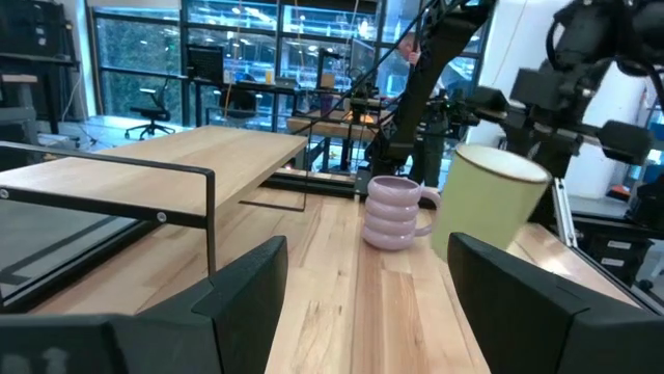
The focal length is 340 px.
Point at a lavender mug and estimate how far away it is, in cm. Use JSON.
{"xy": [390, 230], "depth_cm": 53.3}
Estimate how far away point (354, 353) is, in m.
0.330
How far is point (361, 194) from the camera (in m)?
0.773
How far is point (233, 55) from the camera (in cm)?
402.3
